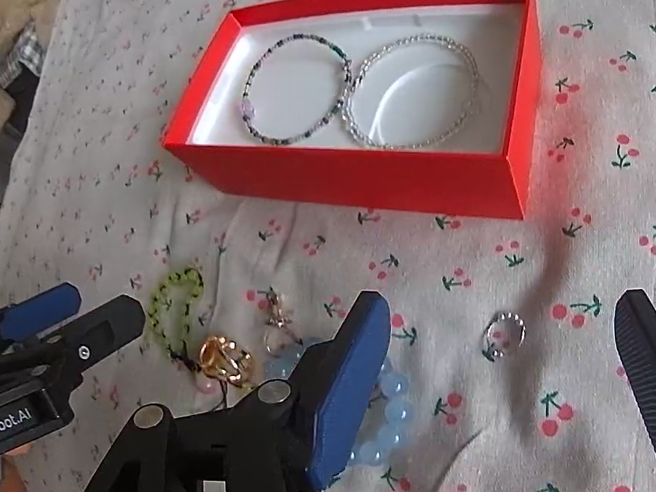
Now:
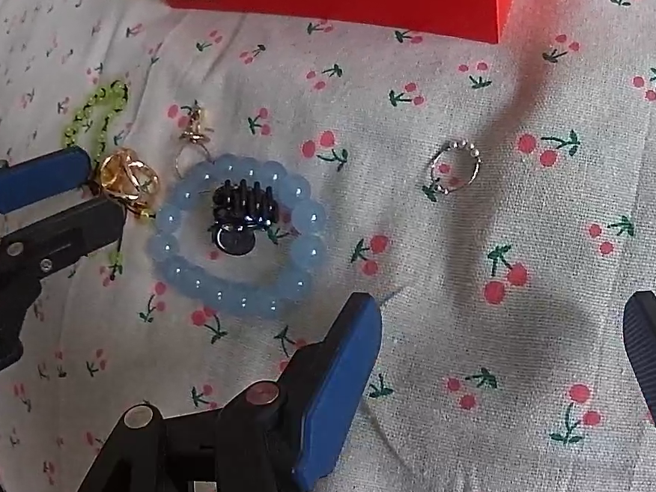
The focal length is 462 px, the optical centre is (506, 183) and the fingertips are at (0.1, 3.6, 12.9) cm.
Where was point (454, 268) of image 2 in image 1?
[517, 413]
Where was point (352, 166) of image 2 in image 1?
[422, 341]
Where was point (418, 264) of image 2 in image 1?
[488, 413]
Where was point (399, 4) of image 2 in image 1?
[436, 201]
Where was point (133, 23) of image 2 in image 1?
[191, 209]
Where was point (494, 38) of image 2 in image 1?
[520, 216]
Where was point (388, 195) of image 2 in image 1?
[455, 361]
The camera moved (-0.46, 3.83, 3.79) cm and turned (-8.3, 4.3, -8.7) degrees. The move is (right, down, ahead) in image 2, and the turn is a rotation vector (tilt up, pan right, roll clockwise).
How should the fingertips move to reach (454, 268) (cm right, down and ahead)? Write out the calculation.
Match in image 1: (517, 413)
Lens distortion: too large to triangulate
Estimated depth ≈ 13.6 cm
Right of the camera = (x - centre x) · depth / focal length = (454 - 506) · 13.6 / 462 = -1.5 cm
Down from the camera = (y - centre y) · depth / focal length = (268 - 183) · 13.6 / 462 = 2.5 cm
Offset = (right, down, depth) - fingertips = (-1.5, 2.5, 13.6) - (0.1, 3.6, 12.9) = (-1.6, -1.1, 0.7) cm
Would closing now pinch that exact spot? maybe
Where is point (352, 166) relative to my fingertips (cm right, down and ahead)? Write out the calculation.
Match in image 1: (422, 341)
Lens distortion: too large to triangulate
Estimated depth ≈ 14.9 cm
Right of the camera ≈ -5.2 cm
Down from the camera ≈ -0.6 cm
Offset = (right, down, depth) - fingertips = (-5.2, -0.6, 14.9) - (0.1, 3.6, 12.9) = (-5.3, -4.2, 2.0) cm
Would closing now pinch that exact spot? no
